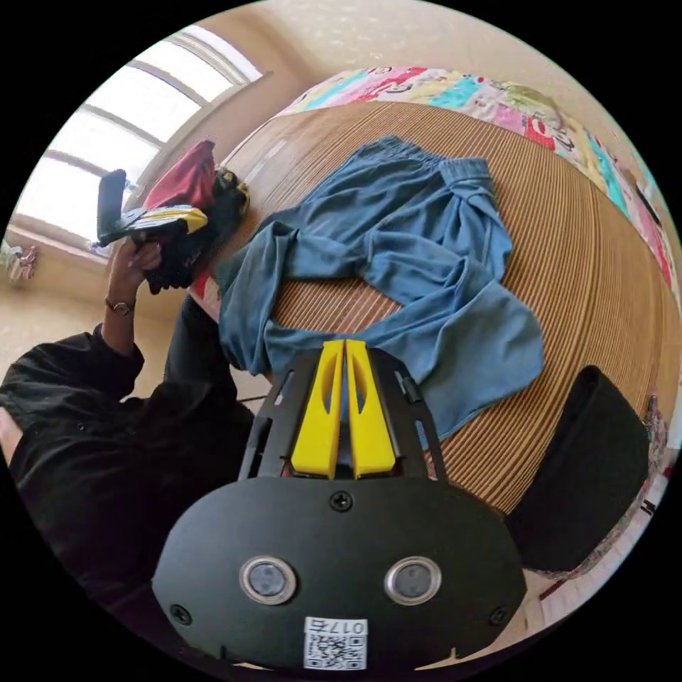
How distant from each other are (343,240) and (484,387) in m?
0.38

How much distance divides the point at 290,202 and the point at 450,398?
619 mm

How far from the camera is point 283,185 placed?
19.93 inches

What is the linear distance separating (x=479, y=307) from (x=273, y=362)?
0.39 metres

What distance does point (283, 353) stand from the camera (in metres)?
0.39

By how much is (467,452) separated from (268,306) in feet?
1.56

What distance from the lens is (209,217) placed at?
1.535 ft

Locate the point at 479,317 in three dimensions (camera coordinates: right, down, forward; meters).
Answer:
(0.211, -0.044, 0.255)

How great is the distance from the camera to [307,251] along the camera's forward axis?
40.9 centimetres

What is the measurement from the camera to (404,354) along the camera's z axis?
0.997 feet

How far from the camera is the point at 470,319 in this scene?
259mm

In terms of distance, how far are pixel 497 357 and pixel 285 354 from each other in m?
0.38

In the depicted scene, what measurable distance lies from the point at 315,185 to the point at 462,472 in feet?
2.44

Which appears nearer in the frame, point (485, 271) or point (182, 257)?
point (485, 271)

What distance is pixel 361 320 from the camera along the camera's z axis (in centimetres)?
35.5

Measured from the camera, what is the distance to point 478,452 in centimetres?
25.5

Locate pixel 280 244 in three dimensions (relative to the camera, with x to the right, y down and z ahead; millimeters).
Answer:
(-138, -244, 427)

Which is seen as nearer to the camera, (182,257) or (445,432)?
(445,432)

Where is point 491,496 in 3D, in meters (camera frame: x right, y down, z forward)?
(0.271, 0.263, 0.228)

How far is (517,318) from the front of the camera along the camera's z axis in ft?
0.75

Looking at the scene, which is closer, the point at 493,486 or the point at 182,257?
the point at 493,486
